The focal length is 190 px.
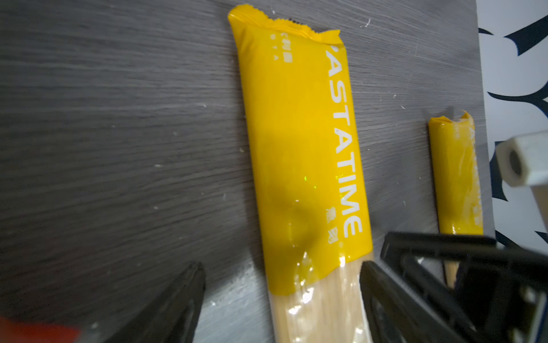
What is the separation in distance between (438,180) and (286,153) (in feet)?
0.756

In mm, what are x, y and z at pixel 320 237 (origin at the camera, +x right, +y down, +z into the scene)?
(26, 44, 123)

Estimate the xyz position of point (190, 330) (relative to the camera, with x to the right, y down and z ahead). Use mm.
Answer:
(-39, 66, 82)

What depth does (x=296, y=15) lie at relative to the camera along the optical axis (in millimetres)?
144

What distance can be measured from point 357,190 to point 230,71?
0.379ft

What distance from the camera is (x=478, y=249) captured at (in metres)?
0.112

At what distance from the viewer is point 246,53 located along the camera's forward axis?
105 millimetres

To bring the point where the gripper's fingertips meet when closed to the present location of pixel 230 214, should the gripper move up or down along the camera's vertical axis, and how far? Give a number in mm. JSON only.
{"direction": "up", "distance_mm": 22}

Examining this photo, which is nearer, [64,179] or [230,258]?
[64,179]

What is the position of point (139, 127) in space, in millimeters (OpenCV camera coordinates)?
(-68, -17, 92)

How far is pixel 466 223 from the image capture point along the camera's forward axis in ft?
0.770

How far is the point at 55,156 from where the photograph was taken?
0.078 metres

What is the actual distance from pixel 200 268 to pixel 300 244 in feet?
0.183

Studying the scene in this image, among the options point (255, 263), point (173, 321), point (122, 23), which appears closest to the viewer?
point (173, 321)

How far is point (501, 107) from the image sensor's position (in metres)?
0.381

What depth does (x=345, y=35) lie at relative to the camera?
168mm

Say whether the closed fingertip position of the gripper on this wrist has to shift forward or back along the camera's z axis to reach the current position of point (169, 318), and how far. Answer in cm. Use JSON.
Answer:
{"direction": "back", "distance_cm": 2.7}

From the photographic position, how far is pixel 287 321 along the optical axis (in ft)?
0.370

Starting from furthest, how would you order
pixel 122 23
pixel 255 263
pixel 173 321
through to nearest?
pixel 255 263, pixel 122 23, pixel 173 321

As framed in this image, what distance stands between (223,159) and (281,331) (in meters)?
0.101

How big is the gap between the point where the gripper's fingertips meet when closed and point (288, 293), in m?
0.028

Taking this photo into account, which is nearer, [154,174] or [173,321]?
[173,321]

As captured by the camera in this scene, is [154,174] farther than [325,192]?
No

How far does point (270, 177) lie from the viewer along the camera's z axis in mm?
109

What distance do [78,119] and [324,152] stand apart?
0.406 ft

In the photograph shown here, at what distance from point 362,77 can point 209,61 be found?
0.135 metres

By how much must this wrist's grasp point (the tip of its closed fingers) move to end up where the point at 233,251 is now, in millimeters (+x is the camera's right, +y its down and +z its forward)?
(-28, -2, 21)
